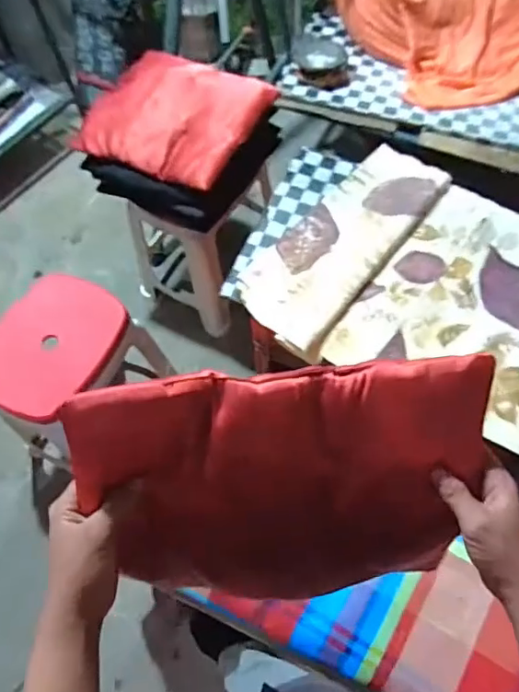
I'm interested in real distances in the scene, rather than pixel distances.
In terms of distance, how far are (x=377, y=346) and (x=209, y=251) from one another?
0.562 m

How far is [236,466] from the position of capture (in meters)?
0.448

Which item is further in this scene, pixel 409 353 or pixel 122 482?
pixel 409 353

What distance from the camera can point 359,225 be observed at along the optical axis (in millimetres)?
1138

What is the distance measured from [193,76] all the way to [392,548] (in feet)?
3.688

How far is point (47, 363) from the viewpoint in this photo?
113.0cm

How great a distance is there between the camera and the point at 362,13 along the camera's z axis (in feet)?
4.984

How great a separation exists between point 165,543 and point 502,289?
2.954ft

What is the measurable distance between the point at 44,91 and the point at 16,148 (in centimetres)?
20.9

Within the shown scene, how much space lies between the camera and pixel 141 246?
1.503m

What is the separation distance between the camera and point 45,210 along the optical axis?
1793mm

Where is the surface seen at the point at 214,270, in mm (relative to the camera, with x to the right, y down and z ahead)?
(-117, -194, 1451)

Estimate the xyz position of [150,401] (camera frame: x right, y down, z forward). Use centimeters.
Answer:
(-8.3, 4.4, 41.0)

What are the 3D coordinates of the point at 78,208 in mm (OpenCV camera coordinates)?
(-571, -427, 1765)

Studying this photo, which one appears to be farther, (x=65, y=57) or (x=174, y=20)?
(x=65, y=57)

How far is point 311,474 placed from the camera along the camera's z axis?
457mm

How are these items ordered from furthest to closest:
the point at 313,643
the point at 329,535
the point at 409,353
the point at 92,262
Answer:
the point at 92,262 > the point at 409,353 > the point at 313,643 > the point at 329,535

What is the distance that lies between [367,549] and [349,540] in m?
0.024

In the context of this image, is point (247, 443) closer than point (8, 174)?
Yes

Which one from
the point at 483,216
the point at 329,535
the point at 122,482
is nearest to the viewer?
the point at 122,482

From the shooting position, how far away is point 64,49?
1.872m

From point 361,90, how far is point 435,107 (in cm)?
20.5

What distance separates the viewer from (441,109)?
56.96 inches
